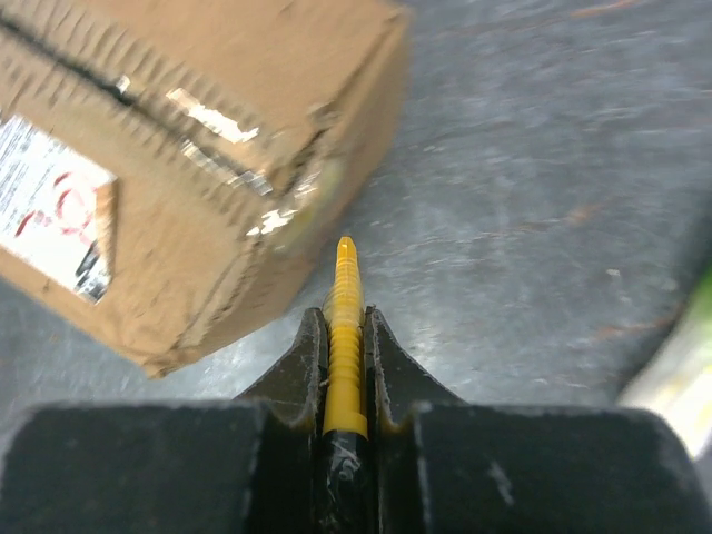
Input: Give the depth of pixel column 95, row 186 relative to the camera.
Output: Maybe 18.5 cm.
Input: Are the camera and pixel column 502, row 179 separated by more than 20 cm? (Y/N)
Output: Y
Input: Depth reading at pixel column 663, row 408?
Output: Estimated at 31.5 cm.
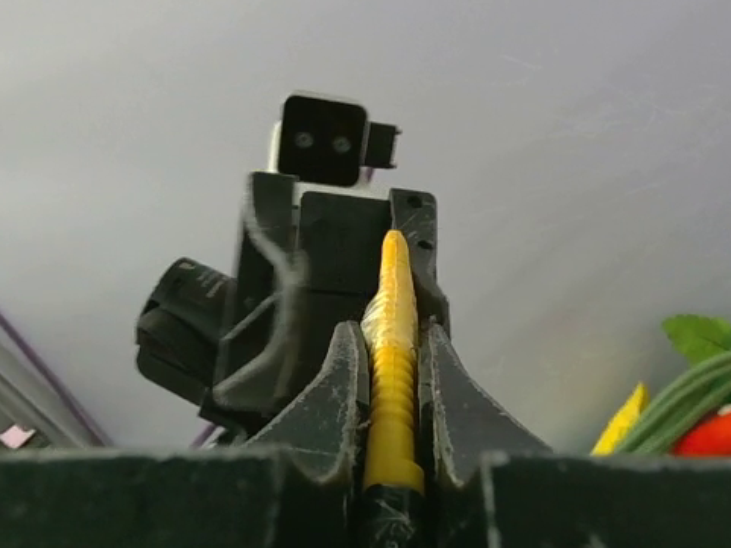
Input: Give the depth of pixel column 123, row 43 relative to the camera.
Output: Maybe 63.1 cm.
Input: Are the camera and pixel column 160, row 62 separated by more than 40 cm? (Y/N)
Output: Y
Input: Depth reading at pixel column 266, row 198?
Output: Estimated at 24.9 cm.
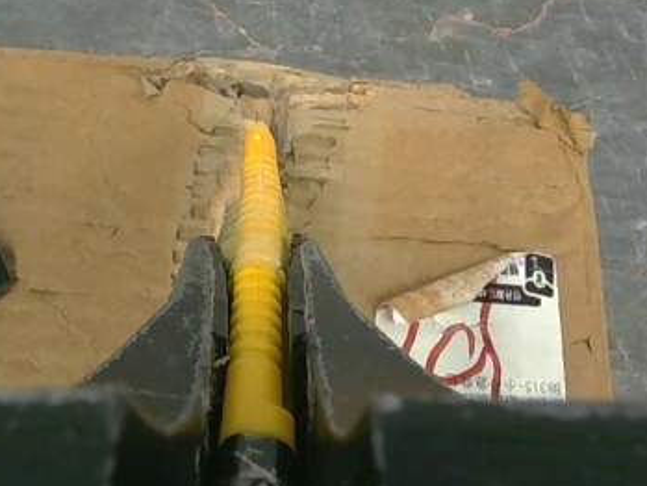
Input: Give the depth of pixel column 145, row 76 relative to the camera.
Output: Maybe 20.4 cm.
Input: Are the camera and pixel column 47, row 141 separated by more than 36 cm? (Y/N)
Output: N
Input: Depth reading at pixel column 644, row 180?
Output: Estimated at 43.7 cm.
